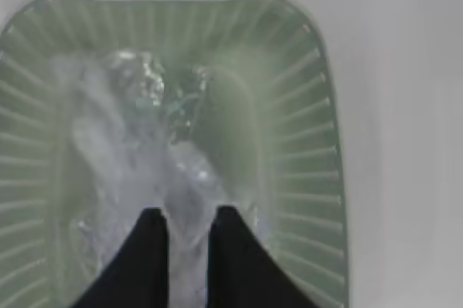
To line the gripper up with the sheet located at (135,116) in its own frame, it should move 0.026 metres to the left and 0.060 metres down.
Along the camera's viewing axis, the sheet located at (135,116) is 0.315 metres out.
